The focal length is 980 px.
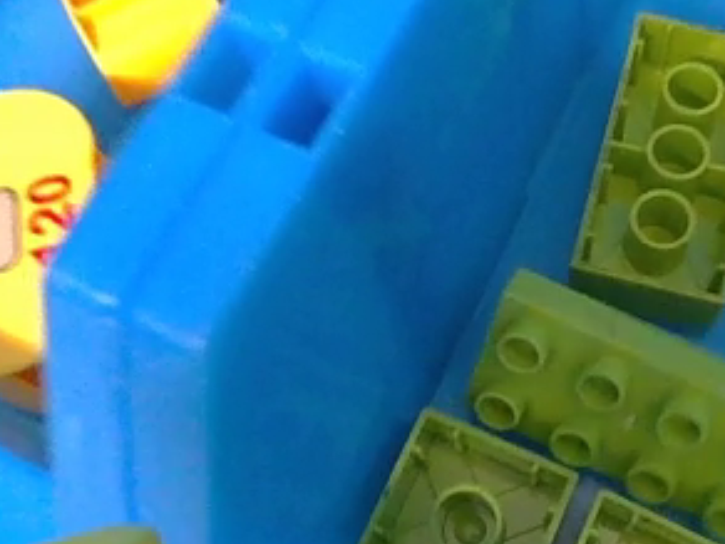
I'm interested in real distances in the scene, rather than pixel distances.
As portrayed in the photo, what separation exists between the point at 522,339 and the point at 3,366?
9.8 centimetres

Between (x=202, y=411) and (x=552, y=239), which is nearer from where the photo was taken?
(x=202, y=411)

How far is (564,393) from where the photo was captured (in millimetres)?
188

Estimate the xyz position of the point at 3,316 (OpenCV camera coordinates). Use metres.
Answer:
(-0.068, 0.008, 0.197)

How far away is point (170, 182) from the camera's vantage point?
112 millimetres

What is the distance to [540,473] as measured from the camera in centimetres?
18.2

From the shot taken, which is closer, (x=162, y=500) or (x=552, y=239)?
(x=162, y=500)

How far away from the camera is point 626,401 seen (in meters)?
0.182

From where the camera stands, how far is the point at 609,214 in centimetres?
20.4

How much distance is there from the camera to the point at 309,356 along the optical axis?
13.1 centimetres

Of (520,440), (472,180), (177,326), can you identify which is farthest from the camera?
(520,440)

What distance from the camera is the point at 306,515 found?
156mm

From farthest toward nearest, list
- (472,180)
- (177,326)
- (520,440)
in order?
(520,440) > (472,180) > (177,326)

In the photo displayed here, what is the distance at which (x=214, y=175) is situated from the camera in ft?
0.367

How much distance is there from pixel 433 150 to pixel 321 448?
0.157ft

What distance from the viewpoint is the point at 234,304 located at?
0.351 ft

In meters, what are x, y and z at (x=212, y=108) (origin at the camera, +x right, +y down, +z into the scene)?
(-0.017, -0.019, 0.115)

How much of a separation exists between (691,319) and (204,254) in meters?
0.123

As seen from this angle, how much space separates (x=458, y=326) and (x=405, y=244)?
57mm

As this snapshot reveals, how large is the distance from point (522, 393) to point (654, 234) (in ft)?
0.144

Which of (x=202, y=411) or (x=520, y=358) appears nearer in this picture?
(x=202, y=411)

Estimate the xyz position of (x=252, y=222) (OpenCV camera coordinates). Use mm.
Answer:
(-12, -6, 109)

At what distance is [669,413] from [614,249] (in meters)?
0.039
